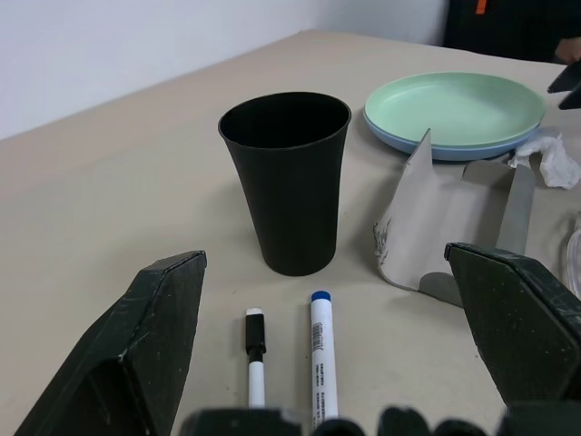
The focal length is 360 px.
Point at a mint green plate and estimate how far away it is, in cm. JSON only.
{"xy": [470, 109], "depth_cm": 42.2}
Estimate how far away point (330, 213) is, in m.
0.233
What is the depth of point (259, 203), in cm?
22.1
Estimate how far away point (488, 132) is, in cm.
37.9
